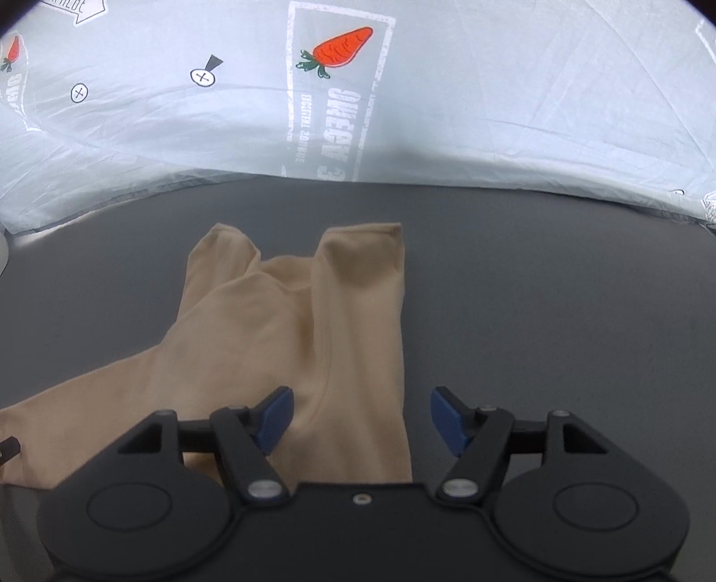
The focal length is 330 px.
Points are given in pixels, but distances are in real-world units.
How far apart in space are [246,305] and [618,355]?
29.8 cm

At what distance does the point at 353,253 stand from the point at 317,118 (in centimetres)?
15.8

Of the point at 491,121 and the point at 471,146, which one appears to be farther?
the point at 471,146

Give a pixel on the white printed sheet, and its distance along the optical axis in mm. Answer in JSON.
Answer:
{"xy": [492, 112], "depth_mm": 254}

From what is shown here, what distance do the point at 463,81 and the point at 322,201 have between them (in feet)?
0.606

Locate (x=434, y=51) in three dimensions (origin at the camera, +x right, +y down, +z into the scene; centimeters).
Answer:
(5.4, -20.8, 20.3)

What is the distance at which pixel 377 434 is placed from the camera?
18.9cm

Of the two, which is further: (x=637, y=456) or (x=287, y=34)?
(x=287, y=34)

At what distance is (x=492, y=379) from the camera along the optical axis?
222 millimetres

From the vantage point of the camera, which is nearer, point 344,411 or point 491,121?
point 344,411

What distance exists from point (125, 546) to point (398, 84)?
0.321 meters

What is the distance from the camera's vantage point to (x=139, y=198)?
1.223 feet

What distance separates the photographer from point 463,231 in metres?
0.303

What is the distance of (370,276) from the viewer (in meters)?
0.263

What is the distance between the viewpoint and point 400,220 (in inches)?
12.30

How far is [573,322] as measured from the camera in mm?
244

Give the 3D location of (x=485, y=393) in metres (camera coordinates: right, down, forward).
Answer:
(0.082, 0.056, 0.217)

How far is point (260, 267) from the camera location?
0.244 meters
